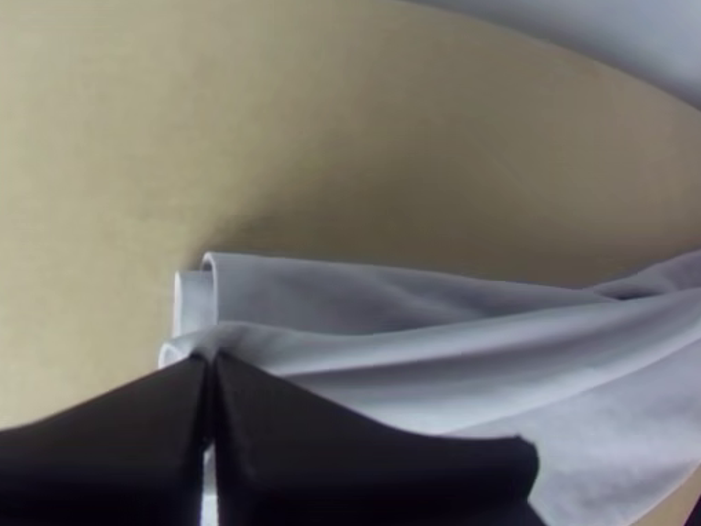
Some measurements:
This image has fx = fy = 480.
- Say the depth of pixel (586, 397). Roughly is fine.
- 244 mm
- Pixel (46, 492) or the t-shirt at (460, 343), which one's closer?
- Pixel (46, 492)
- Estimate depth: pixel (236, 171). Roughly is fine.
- 186 mm
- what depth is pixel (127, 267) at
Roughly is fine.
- 160 mm
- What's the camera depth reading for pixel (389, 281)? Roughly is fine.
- 194 mm
